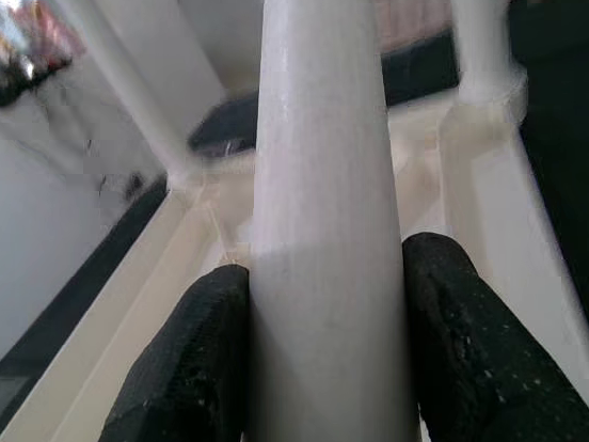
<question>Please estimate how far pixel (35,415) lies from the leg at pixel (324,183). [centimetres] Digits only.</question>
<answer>28.7</answer>
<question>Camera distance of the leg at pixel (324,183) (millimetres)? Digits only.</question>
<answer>83</answer>
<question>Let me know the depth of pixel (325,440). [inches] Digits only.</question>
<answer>2.7</answer>
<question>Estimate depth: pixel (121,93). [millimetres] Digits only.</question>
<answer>377</answer>
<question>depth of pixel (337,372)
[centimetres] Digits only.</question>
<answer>7.2</answer>
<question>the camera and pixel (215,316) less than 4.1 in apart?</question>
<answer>Yep</answer>
